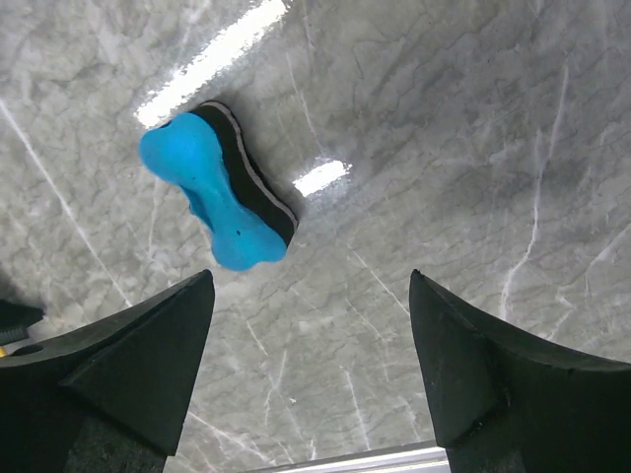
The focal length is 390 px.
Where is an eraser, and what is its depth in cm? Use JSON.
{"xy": [218, 192], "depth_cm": 15.7}
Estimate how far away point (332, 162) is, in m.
0.164
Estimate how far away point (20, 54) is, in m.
0.162
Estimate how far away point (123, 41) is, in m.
0.151
